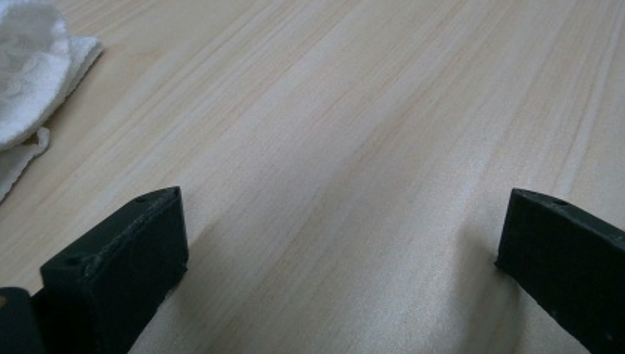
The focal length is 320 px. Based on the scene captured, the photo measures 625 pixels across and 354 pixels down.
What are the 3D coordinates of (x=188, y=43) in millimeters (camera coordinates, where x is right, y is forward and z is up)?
(-53, 138, 57)

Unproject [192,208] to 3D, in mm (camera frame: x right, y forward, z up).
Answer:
(-39, 104, -10)

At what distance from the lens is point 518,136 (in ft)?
0.378

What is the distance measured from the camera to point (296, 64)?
0.132m

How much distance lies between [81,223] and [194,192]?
0.119ft

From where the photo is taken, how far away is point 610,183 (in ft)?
0.350

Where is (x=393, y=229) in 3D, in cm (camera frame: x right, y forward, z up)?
(2.5, 10.0, -1.6)

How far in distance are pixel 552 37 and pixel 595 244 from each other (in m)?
0.116

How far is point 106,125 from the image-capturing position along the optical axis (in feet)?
0.391

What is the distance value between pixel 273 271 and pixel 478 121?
90 millimetres

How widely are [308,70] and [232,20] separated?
4.6cm

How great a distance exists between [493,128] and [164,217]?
0.112m

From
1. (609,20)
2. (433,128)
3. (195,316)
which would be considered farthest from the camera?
(609,20)

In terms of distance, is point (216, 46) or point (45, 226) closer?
point (45, 226)

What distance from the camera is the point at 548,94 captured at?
0.405ft

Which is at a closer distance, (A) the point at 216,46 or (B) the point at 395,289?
(B) the point at 395,289

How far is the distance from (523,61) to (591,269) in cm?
10.0

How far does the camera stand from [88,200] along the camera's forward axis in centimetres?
10.6

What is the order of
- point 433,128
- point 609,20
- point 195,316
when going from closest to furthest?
1. point 195,316
2. point 433,128
3. point 609,20

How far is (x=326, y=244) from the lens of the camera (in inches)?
3.89

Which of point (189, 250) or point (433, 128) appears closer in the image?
point (189, 250)

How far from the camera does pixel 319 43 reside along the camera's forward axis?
13.7 centimetres

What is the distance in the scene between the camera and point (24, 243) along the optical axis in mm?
100
